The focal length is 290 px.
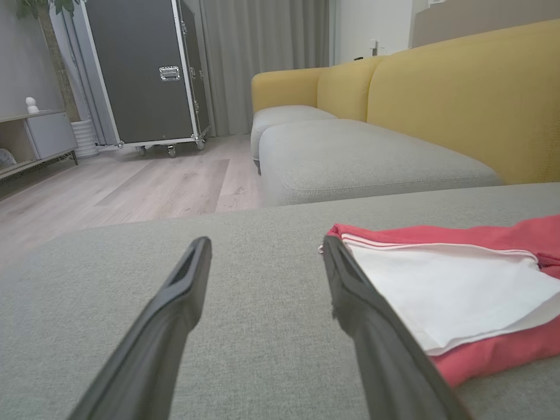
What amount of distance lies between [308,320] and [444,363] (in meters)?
0.095

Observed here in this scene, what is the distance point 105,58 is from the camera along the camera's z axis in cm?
221.1

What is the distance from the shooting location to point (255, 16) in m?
3.180

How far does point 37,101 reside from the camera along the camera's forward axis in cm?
251.4

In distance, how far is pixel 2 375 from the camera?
0.185m

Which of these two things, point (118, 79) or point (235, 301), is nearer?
point (235, 301)

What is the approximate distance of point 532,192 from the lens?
0.464 meters

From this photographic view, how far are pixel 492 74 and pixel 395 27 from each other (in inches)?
52.68

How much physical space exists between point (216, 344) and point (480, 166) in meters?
0.795

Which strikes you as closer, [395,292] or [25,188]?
[395,292]

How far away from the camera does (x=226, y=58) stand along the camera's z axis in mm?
3299

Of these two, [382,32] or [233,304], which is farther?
[382,32]

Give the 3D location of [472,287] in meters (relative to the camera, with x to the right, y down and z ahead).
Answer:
(0.146, 0.059, 0.218)

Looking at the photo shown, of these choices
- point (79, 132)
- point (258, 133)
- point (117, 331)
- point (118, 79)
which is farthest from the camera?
point (79, 132)

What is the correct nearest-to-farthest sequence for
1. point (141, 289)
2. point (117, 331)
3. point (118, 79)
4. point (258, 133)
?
point (117, 331), point (141, 289), point (258, 133), point (118, 79)

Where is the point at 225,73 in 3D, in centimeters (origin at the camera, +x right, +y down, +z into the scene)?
(-64.2, -160.5, 335.5)

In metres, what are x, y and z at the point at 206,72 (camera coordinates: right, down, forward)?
(-0.865, -1.615, 3.333)

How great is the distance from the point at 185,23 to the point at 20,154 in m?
1.711

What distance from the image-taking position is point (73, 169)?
7.939ft

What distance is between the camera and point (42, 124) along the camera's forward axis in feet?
6.981

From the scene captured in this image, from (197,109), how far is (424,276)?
2694mm

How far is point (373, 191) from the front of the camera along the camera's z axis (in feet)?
2.137

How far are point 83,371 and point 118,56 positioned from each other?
2693 millimetres
